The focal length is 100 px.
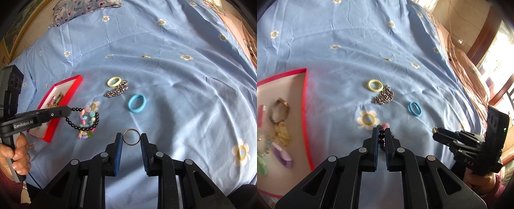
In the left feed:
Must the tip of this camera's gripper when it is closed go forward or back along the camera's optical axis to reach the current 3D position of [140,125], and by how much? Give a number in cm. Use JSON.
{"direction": "forward", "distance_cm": 2.6}

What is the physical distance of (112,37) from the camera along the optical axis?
42.7cm

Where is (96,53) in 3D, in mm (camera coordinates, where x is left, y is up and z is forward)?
(189, 315, 461)

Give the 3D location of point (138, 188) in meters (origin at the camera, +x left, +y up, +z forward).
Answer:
(-0.011, -0.098, 0.096)

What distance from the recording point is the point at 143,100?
182mm

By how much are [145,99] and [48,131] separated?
10.48 inches

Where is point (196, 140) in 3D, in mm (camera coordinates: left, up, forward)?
(-91, -42, 110)

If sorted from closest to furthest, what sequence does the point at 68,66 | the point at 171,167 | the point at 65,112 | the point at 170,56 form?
the point at 171,167, the point at 65,112, the point at 170,56, the point at 68,66

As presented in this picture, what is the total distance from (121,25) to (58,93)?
478 mm

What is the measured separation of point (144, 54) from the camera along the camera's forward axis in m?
0.327

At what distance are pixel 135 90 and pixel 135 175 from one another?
6.69 inches

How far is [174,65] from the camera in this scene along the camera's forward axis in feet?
0.700

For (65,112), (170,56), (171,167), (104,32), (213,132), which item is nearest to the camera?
(171,167)

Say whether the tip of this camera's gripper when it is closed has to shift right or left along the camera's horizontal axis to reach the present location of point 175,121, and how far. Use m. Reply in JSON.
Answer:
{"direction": "right", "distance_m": 0.064}

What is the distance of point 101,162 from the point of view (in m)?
0.068

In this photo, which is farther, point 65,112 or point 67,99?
point 67,99

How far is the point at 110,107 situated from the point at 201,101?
0.594ft

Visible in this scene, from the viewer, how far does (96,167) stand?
63 millimetres

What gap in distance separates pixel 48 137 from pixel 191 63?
17.32 inches

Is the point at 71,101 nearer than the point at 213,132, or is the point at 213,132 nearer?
the point at 213,132

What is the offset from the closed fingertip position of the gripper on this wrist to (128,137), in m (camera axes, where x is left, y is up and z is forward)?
(0.004, -0.005, 0.016)

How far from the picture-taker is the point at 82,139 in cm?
16.6

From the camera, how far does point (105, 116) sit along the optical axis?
0.193 metres

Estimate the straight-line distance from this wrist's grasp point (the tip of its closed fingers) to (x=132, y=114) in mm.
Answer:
53

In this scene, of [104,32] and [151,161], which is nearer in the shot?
[151,161]

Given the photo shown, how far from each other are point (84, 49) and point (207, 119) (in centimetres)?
65.3

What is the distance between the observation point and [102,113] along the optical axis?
20.1 cm
